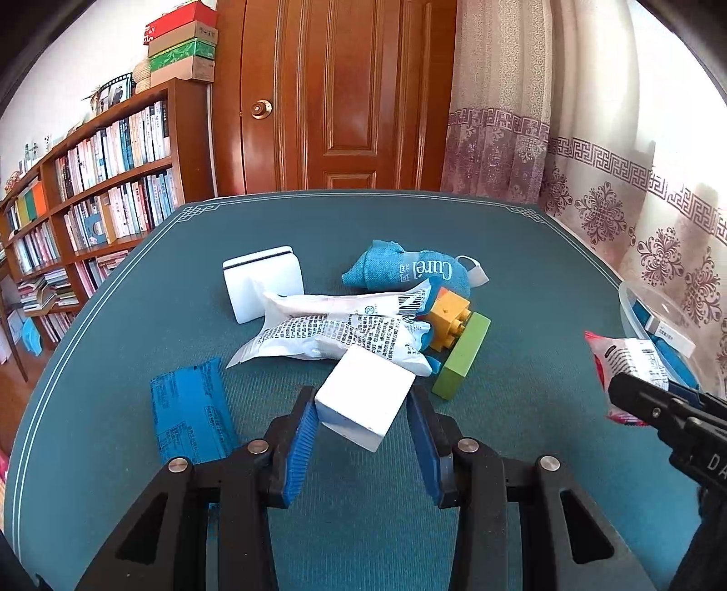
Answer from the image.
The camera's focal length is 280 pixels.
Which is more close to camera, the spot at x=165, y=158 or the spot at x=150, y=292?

That would be the spot at x=150, y=292.

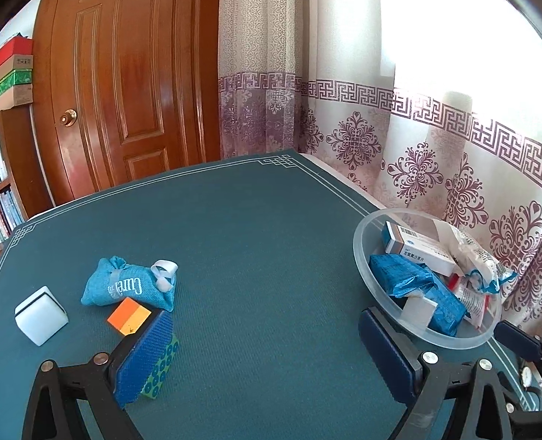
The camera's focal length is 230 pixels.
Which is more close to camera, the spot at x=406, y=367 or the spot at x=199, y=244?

That would be the spot at x=406, y=367.

